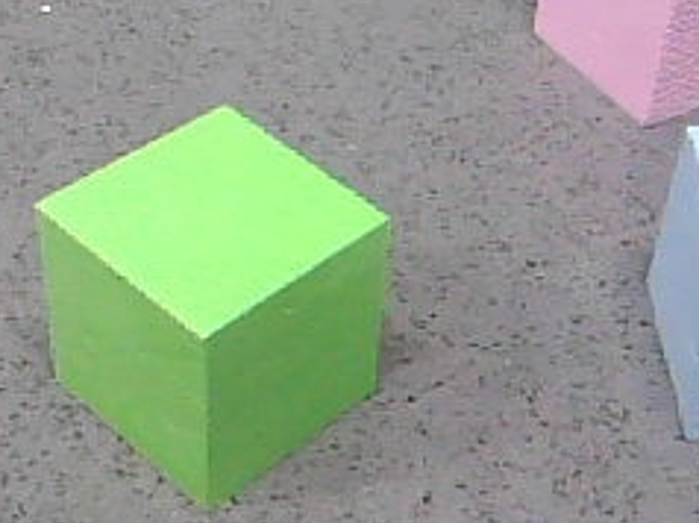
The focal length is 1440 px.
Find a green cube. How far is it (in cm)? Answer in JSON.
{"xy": [218, 277], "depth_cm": 32.5}
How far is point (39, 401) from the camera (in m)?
0.377
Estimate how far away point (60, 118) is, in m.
0.463
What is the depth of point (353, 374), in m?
0.371
